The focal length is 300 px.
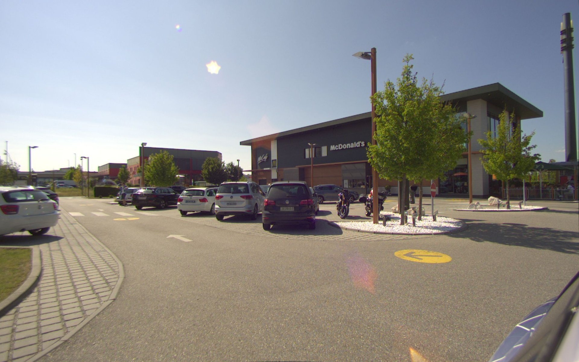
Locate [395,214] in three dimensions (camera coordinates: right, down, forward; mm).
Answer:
(4721, 1528, 12833)

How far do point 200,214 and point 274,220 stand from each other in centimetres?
771

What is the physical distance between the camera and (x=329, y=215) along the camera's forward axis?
14125 mm

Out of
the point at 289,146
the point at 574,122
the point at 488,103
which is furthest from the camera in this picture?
the point at 289,146

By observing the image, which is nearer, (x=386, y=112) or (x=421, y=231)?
(x=421, y=231)

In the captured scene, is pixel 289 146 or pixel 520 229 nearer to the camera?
pixel 520 229

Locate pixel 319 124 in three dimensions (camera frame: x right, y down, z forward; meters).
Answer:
(4.53, -6.73, 39.74)

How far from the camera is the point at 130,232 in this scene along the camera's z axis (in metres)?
9.42

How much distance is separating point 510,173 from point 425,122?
10.2 metres

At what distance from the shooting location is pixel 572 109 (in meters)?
33.6

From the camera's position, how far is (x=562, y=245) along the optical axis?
6.83 m

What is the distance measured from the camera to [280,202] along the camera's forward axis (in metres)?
9.23

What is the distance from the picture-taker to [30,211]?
8.08 m

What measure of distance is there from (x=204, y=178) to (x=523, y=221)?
170 ft

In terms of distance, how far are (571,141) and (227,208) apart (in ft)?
134

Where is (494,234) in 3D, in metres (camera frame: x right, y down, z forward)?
(5.70, 1.49, 8.19)

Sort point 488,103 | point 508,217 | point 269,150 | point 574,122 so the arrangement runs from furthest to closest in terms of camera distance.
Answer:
point 269,150 > point 574,122 > point 488,103 > point 508,217

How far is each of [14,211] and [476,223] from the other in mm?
13761

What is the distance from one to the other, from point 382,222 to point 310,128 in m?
31.8

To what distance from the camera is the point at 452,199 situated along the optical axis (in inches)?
1022

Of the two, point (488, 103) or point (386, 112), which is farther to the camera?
point (488, 103)

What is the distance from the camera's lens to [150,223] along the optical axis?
11.5 meters

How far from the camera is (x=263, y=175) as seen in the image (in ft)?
174
